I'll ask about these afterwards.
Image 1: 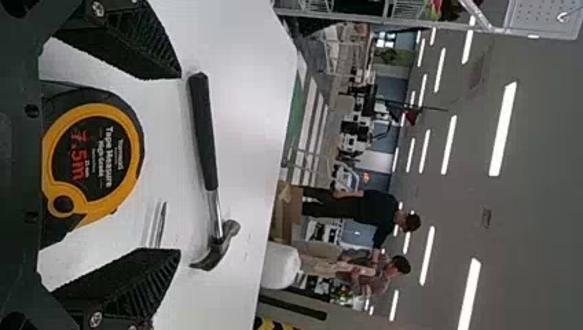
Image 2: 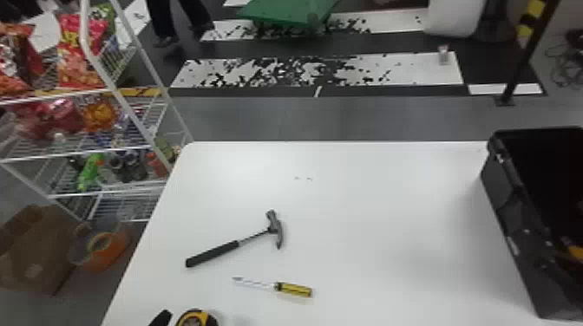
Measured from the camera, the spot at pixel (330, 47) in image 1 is 5.27 m away.
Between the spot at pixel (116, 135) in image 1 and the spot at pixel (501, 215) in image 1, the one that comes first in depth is the spot at pixel (116, 135) in image 1.
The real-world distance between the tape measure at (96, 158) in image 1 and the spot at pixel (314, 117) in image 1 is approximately 5.09 m.
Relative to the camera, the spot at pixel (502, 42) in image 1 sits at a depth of 4.60 m.
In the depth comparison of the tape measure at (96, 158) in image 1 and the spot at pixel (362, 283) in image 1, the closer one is the tape measure at (96, 158) in image 1.
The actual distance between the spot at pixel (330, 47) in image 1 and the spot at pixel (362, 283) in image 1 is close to 3.92 m.
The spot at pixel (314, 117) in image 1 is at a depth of 5.16 m.
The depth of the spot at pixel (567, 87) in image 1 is 2.90 m.
